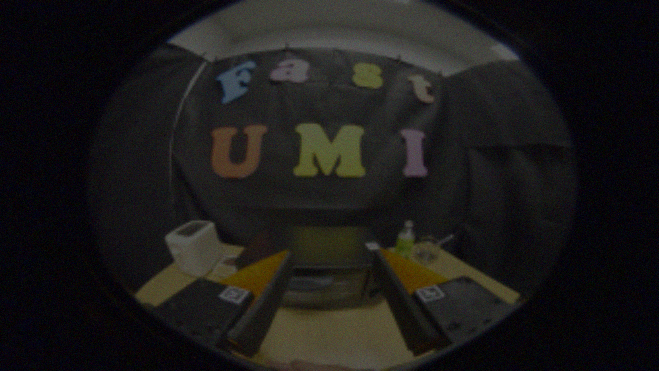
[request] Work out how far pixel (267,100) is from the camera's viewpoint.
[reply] ~71.6 cm
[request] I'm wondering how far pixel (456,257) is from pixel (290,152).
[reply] ~130.6 cm
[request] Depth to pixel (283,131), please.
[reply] ~74.3 cm
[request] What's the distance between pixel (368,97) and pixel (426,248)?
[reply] ~90.7 cm
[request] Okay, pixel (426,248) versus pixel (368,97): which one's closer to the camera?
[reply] pixel (426,248)
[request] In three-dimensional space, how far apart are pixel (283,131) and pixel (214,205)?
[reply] ~55.1 cm
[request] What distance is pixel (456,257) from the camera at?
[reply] ~82.0 cm
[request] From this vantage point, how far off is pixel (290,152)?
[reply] ~74.8 cm
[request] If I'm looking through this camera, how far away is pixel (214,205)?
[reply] ~66.6 cm
